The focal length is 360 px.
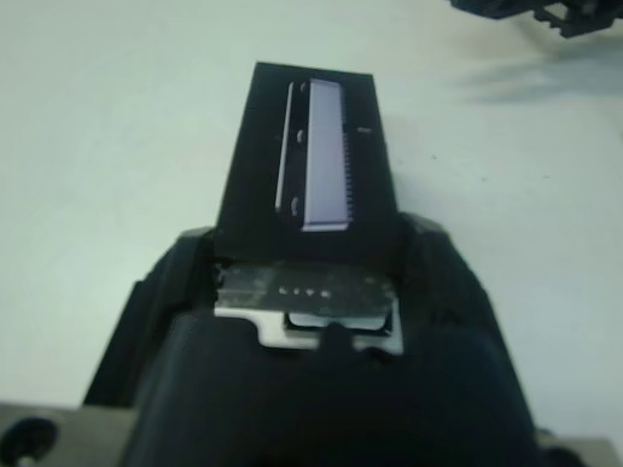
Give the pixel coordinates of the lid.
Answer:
[314,159]

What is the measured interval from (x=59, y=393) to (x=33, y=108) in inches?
8.30

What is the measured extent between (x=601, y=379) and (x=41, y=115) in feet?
1.24

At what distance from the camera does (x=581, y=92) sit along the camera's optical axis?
0.24 meters

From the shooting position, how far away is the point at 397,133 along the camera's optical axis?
9.20 inches

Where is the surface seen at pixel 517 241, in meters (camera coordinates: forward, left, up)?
(0.196, -0.112, -0.005)

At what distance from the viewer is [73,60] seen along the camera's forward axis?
0.932 feet

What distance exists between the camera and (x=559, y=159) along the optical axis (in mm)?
219

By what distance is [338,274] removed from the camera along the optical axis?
0.10 meters

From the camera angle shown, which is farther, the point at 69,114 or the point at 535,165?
the point at 69,114

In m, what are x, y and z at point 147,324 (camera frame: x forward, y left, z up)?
(0.070, 0.033, -0.018)

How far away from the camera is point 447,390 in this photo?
4.9cm

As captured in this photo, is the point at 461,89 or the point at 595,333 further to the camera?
the point at 461,89

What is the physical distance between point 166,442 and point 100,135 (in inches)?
10.17

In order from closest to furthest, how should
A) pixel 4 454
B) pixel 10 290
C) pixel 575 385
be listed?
pixel 4 454 → pixel 575 385 → pixel 10 290

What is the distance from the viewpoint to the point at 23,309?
19.0cm

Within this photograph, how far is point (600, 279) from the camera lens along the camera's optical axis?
0.18 metres

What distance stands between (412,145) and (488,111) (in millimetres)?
57
